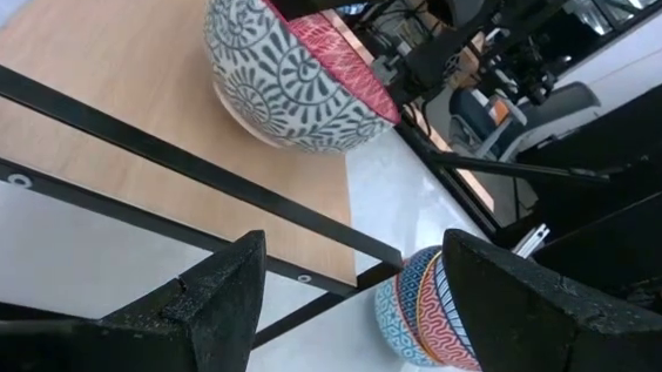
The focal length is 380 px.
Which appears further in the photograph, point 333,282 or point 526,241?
point 526,241

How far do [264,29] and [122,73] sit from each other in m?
0.075

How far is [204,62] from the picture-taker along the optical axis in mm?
219

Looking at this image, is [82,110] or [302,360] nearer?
[82,110]

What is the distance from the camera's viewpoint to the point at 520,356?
0.073 meters

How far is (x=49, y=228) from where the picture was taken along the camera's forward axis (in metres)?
0.259

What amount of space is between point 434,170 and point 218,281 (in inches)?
29.94

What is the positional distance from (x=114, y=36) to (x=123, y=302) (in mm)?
186

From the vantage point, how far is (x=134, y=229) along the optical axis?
29.9 centimetres

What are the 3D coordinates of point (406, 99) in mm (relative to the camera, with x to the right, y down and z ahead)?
(144, -166, 729)

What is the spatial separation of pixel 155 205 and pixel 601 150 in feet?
12.974

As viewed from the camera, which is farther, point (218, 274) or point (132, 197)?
point (132, 197)

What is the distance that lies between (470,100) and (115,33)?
2983 mm

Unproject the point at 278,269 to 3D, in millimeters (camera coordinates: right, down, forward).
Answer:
(-27, 42, 193)

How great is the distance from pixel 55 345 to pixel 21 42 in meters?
0.166

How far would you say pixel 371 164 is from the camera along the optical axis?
62.6 centimetres

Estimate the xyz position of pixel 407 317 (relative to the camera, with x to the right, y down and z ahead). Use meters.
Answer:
(0.076, 0.131, 0.382)

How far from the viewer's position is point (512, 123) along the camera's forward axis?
2.798 meters

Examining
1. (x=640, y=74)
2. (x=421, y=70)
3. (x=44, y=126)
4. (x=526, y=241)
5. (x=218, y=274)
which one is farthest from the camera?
(x=640, y=74)

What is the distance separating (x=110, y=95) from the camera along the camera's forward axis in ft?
0.541

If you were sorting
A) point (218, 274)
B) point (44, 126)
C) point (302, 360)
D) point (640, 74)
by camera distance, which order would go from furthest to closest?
point (640, 74)
point (302, 360)
point (44, 126)
point (218, 274)

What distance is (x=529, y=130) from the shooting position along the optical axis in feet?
8.930

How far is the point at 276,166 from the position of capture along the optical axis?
0.218 m
